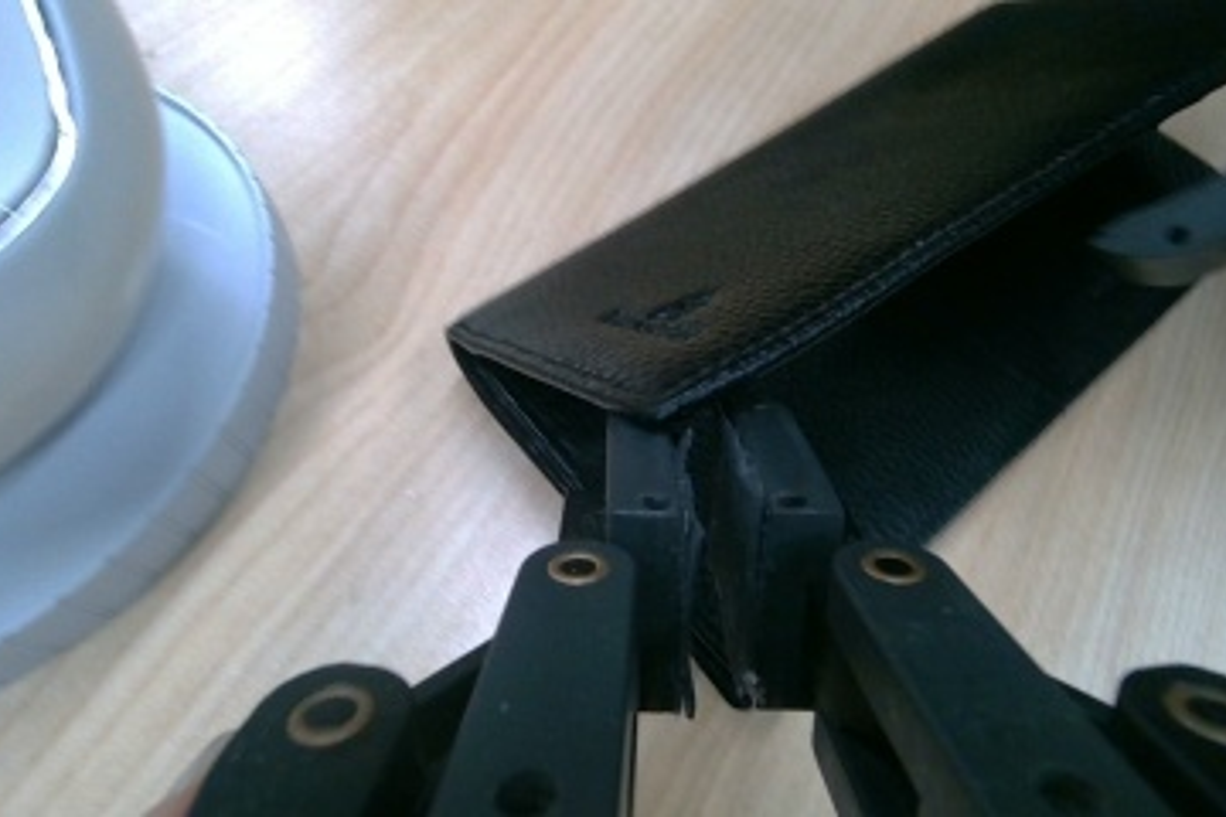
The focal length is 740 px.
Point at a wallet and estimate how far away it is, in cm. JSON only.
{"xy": [870, 284], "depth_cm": 9.6}
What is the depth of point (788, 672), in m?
0.079
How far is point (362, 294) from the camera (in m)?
0.182
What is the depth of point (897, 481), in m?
0.163
